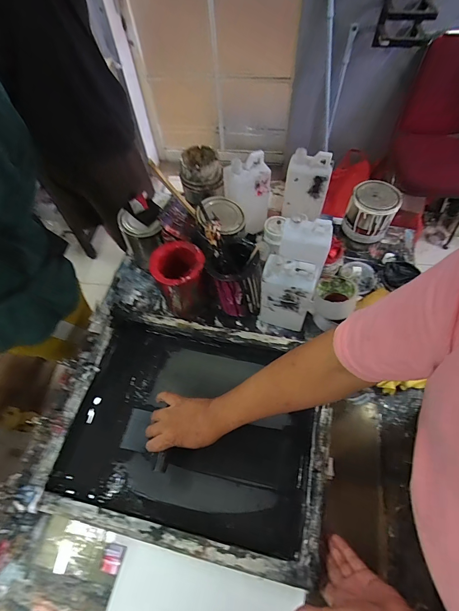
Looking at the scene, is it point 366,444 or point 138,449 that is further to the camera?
point 366,444

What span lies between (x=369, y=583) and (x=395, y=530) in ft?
0.405

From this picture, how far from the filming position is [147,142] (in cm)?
226.4

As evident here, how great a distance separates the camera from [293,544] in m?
0.540

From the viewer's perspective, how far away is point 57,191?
1.188 m

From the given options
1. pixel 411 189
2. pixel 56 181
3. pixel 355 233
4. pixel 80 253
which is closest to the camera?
pixel 355 233

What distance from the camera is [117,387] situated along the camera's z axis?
67.3 cm

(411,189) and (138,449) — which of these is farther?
(411,189)

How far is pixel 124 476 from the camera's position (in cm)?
59.9

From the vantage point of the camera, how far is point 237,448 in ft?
2.024

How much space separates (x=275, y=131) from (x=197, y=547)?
246.0 centimetres

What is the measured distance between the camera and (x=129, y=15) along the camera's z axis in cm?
191.0

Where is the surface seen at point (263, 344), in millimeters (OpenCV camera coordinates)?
(72, 82, 686)

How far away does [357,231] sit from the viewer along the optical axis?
0.796 m

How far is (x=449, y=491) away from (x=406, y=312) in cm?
18.9

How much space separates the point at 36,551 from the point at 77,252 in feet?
5.272

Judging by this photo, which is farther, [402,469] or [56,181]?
[56,181]

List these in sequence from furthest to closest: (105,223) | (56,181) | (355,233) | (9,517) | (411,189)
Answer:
(411,189) → (105,223) → (56,181) → (355,233) → (9,517)

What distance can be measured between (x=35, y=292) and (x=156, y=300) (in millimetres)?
260

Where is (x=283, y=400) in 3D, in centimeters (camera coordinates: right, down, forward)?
(7.8, 13.9, 47.0)

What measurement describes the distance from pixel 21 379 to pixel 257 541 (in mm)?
1566

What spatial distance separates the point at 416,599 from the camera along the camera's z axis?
510mm

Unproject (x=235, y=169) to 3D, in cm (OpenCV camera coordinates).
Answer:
(1.3, -29.8, 70.7)
